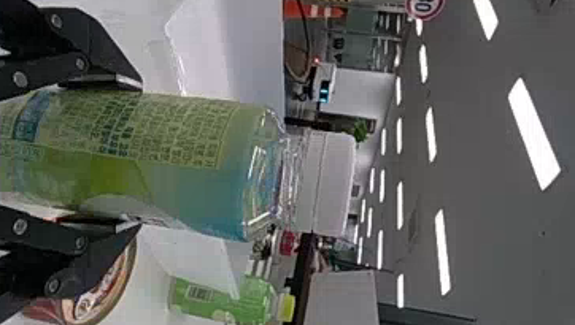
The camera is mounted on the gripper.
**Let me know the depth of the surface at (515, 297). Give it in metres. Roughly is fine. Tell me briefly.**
Around 3.0 m.

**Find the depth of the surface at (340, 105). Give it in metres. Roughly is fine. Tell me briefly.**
Somewhere near 8.7 m.

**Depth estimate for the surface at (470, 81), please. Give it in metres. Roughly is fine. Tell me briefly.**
Looks like 4.7 m.

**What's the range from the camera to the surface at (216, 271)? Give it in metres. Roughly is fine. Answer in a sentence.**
That's 0.3 m.

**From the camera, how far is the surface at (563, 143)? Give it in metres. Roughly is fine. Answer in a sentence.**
I'd say 2.7 m.

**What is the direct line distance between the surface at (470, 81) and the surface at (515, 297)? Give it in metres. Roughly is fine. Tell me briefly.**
Approximately 2.9 m.

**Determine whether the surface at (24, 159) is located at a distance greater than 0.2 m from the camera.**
No

